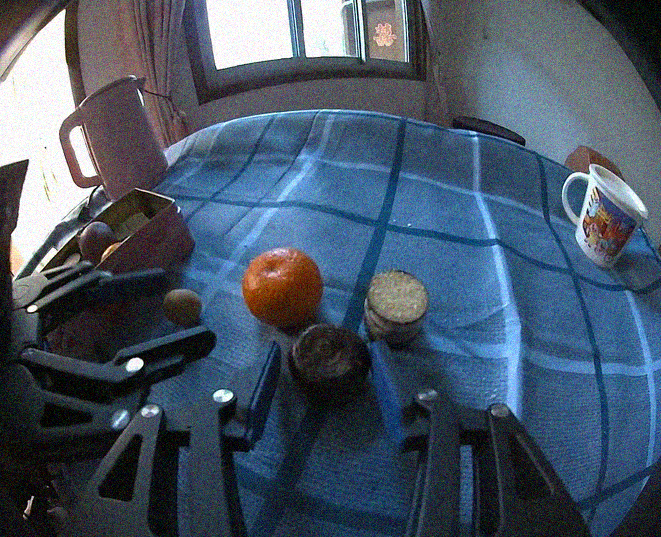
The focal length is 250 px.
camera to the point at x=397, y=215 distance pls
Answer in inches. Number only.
8.7
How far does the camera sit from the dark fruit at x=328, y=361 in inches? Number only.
4.3
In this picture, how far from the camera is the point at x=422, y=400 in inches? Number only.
2.8
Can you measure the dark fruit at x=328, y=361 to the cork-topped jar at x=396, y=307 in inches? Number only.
1.6
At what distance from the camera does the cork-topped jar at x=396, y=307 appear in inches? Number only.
4.7
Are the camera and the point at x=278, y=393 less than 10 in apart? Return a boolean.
True
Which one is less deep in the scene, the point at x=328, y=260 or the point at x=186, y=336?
point at x=186, y=336
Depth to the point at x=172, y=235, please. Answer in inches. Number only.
7.4
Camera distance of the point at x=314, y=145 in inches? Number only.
12.2
